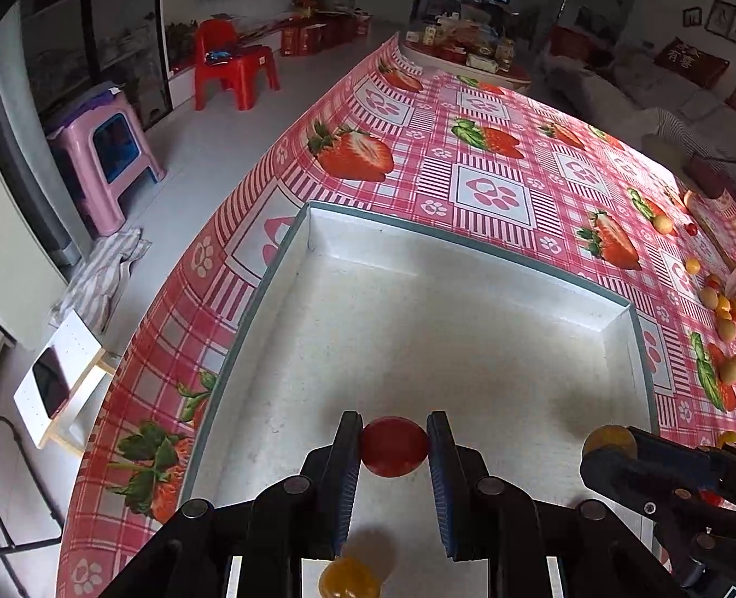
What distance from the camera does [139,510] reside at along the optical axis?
0.095 m

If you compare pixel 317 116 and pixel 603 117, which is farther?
pixel 603 117

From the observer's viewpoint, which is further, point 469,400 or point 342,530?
point 469,400

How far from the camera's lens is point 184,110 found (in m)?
1.523

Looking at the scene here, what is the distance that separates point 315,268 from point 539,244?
170mm

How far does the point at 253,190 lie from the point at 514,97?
51.3 cm

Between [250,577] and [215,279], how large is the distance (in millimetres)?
137

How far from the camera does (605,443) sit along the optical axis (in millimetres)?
109

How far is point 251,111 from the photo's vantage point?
1.523 m

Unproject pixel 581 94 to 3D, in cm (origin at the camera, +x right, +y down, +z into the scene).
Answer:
(148.8, -155.8, 176.3)

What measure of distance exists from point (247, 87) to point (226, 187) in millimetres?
790

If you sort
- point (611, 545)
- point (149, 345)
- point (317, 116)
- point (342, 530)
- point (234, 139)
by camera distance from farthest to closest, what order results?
point (234, 139) > point (317, 116) > point (149, 345) > point (342, 530) > point (611, 545)

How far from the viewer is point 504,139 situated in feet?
1.136

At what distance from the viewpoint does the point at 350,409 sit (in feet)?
0.479

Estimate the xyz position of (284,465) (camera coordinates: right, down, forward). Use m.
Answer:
(-0.037, 0.070, 0.128)

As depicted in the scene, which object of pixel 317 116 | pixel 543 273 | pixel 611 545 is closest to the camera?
pixel 611 545

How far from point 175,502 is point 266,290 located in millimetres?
101

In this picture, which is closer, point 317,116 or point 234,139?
point 317,116

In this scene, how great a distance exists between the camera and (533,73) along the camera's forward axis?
262.3 cm

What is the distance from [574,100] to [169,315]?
2830 millimetres

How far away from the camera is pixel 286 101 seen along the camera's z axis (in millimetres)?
1612

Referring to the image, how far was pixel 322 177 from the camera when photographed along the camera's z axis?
0.237m

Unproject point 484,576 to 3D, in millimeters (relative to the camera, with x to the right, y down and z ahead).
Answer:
(49, 119, 102)
